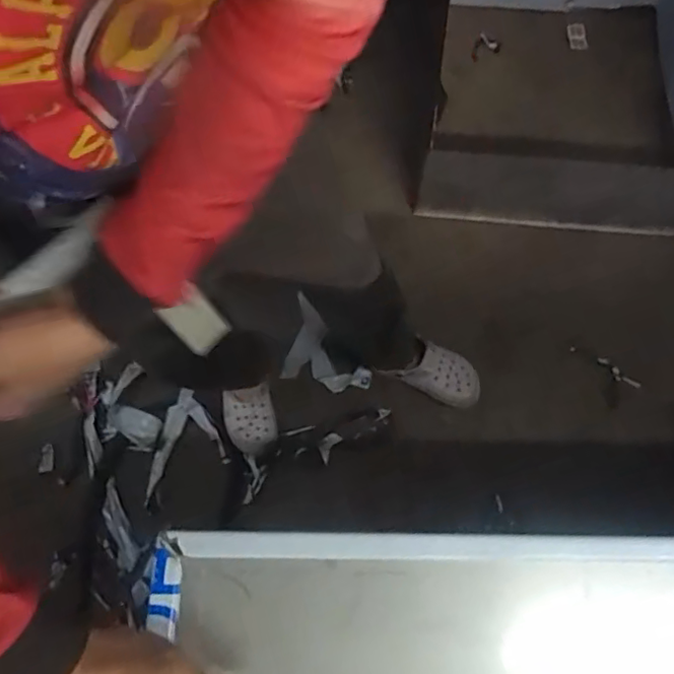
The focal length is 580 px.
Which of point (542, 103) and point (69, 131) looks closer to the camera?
point (69, 131)

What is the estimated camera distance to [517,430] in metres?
1.31

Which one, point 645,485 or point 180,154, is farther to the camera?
point 645,485

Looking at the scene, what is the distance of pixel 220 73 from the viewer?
350 millimetres

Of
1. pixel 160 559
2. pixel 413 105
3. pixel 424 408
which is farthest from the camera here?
pixel 424 408

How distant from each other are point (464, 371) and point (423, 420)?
143mm

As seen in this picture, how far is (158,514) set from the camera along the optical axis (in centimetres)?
121.6

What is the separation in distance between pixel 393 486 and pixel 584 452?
456 millimetres

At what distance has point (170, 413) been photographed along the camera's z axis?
1270 mm

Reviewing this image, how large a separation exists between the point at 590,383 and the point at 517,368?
0.18 meters

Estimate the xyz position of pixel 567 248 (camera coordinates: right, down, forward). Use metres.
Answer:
(0.606, -0.233, 1.472)

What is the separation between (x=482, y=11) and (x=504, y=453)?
3.991ft

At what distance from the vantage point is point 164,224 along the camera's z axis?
36.2cm

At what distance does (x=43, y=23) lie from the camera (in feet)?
0.82

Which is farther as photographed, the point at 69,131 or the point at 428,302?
the point at 428,302

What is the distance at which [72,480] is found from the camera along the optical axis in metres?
1.25

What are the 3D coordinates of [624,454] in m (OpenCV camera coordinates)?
(0.657, 0.265, 1.292)

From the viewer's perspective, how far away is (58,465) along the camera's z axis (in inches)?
49.72

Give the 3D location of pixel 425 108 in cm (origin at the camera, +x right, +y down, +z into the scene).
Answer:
(18.1, -46.0, 113.6)

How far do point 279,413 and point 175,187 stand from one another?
0.95 metres

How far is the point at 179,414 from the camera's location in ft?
4.17

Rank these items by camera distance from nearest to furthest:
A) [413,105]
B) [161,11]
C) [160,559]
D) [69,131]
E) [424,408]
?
[161,11] < [69,131] < [160,559] < [413,105] < [424,408]

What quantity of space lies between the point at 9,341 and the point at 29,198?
0.15 m
